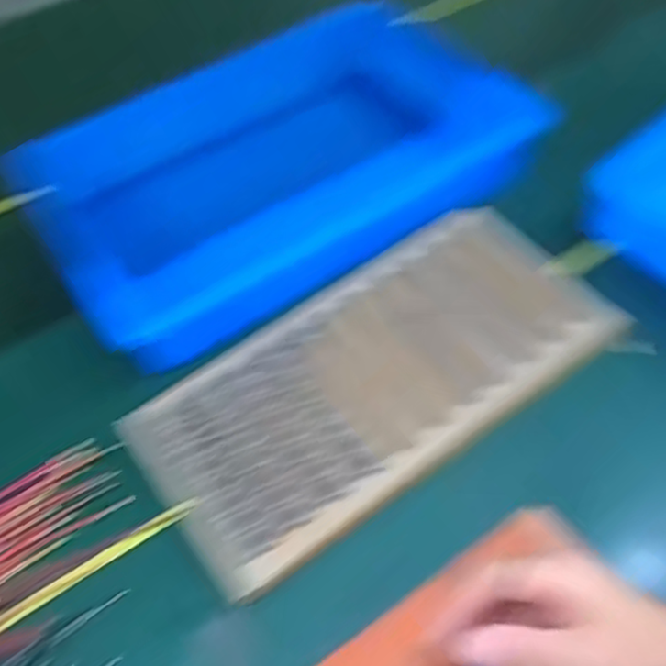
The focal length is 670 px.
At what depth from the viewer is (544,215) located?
24.54 inches

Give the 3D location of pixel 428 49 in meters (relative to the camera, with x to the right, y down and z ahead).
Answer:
(0.096, -0.285, 0.676)

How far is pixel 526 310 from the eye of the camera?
55.9 cm

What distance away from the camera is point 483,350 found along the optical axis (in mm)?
540

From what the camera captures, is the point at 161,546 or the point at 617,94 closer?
the point at 161,546

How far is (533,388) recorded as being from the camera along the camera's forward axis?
1.711 ft

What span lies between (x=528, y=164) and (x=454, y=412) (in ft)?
0.856

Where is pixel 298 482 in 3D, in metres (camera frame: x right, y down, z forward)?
(-0.024, 0.106, 0.478)

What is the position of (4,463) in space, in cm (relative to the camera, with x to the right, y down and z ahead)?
(-33.1, 13.1, 67.6)

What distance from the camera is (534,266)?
579 mm

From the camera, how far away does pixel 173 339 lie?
690mm

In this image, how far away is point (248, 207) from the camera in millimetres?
730

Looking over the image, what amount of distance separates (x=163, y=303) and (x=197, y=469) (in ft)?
0.862

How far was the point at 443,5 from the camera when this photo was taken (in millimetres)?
1345

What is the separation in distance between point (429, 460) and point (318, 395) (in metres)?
0.099

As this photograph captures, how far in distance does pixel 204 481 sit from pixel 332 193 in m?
0.364

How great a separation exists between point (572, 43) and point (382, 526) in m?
0.848

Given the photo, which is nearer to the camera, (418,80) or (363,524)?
(363,524)

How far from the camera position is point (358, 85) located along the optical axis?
706 millimetres

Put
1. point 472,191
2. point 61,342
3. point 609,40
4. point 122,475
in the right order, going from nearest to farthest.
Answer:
point 122,475
point 472,191
point 61,342
point 609,40

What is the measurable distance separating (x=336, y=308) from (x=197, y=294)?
20.9 cm

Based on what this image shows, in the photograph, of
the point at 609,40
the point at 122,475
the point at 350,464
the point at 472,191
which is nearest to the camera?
the point at 350,464

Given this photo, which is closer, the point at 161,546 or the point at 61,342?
the point at 161,546
